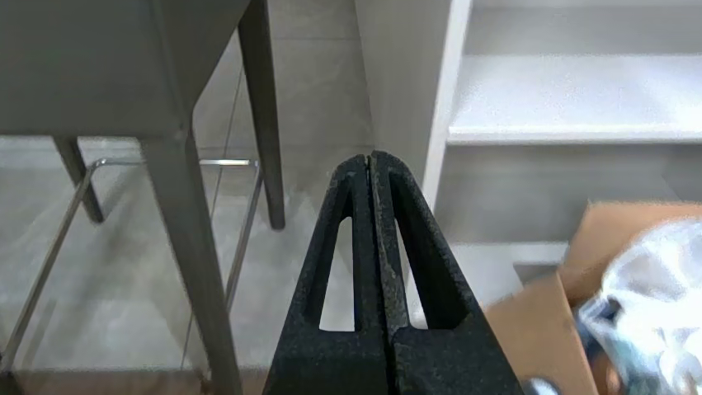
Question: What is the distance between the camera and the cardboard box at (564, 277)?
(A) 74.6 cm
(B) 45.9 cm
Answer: A

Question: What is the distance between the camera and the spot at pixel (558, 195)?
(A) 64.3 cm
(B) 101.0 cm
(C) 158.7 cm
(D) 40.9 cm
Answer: B

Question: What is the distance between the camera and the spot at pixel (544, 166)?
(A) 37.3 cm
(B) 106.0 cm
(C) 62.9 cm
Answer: B

